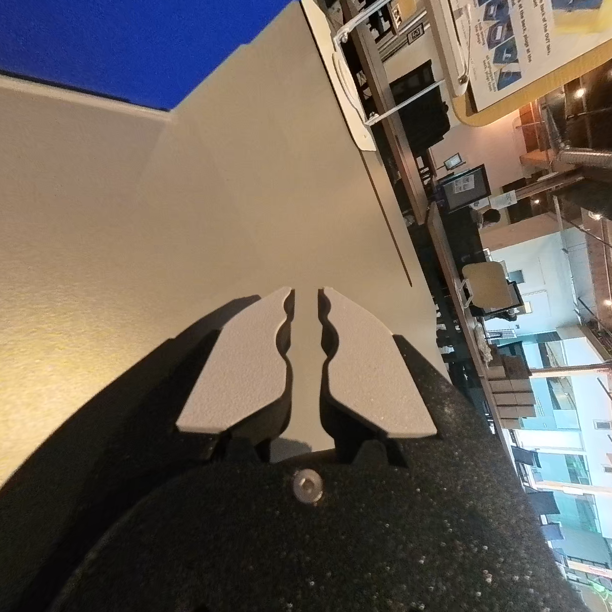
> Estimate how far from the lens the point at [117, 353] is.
91 millimetres.
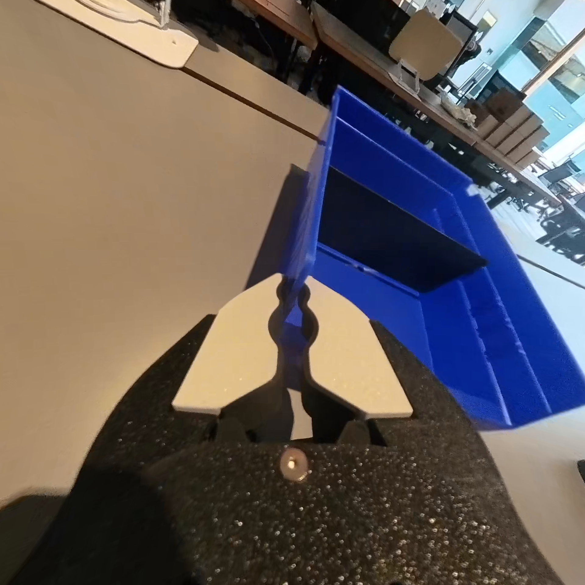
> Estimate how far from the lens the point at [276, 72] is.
1477 millimetres.
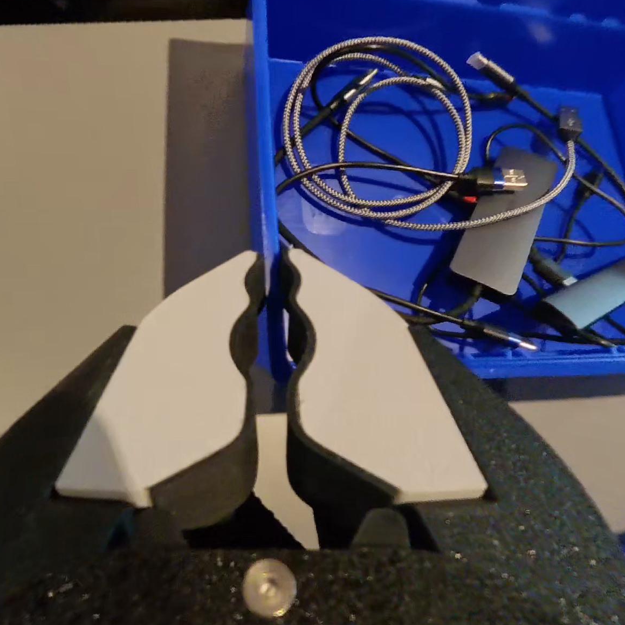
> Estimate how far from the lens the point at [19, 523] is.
57 millimetres.
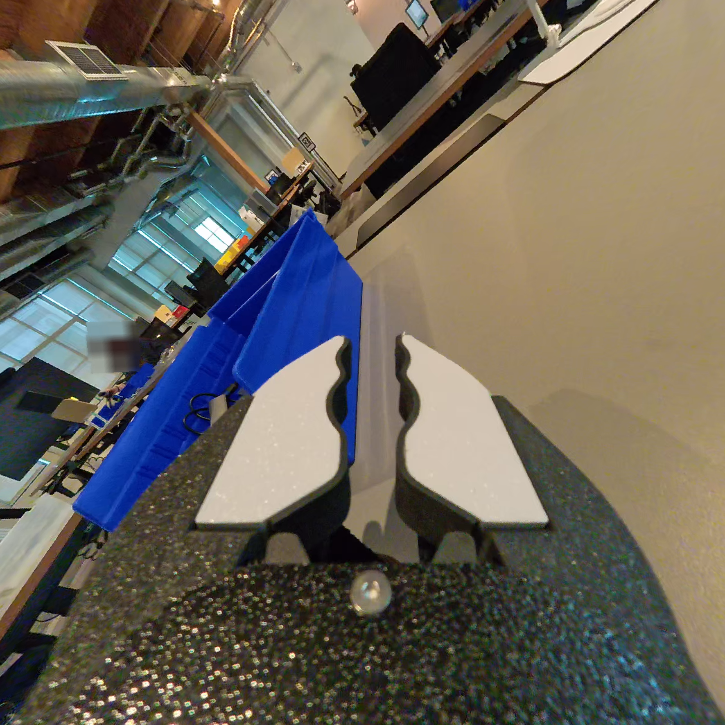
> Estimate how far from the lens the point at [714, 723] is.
39 millimetres.
